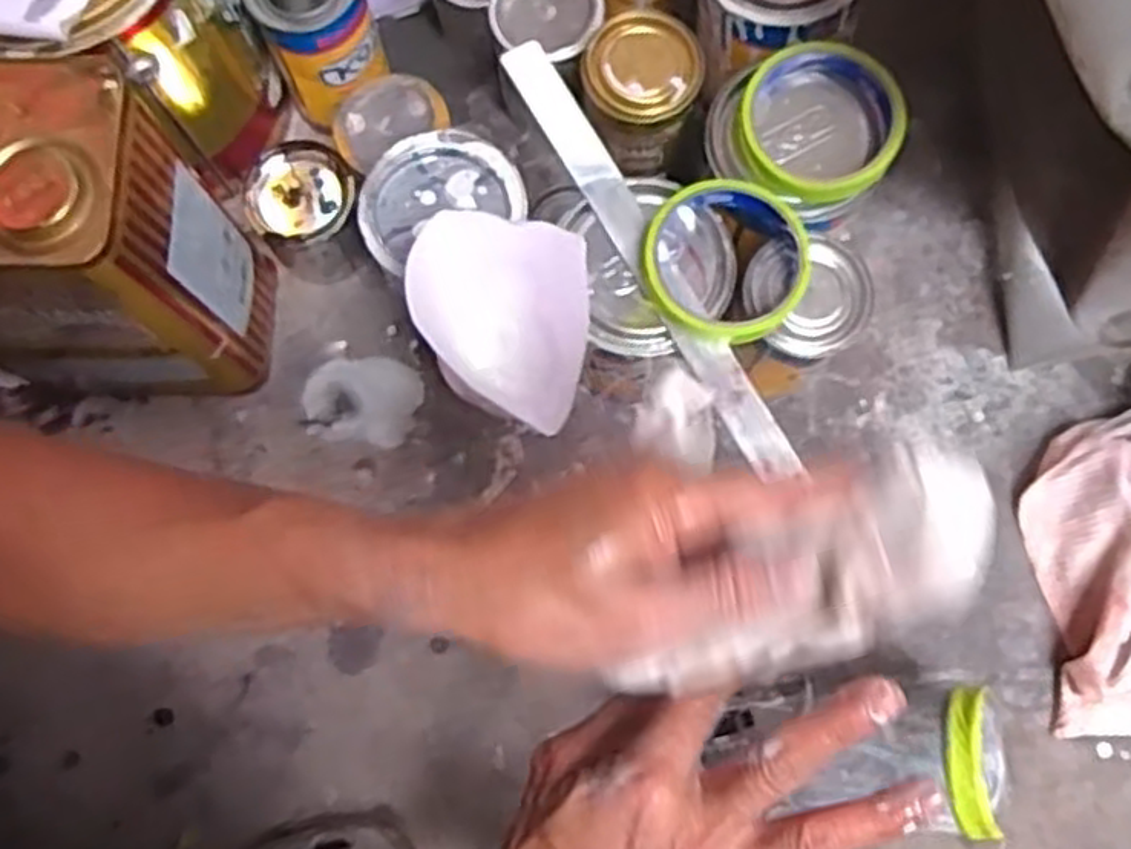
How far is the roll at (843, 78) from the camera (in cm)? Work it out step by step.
Opposite edges: (737, 124), (908, 124)
Real size ≈ 9.8 cm
Size in pixels = 908 - 737 = 171 px
Focal length ≈ 980 px
Depth = focal length · real size / size in pixels = 980 · 9.8 / 171 = 56.2 cm
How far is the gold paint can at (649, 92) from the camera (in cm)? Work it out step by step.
Opposite edges: (644, 9), (644, 175)
Real size ≈ 10.4 cm
Size in pixels = 175 - 9 = 166 px
Depth = focal length · real size / size in pixels = 980 · 10.4 / 166 = 61.4 cm
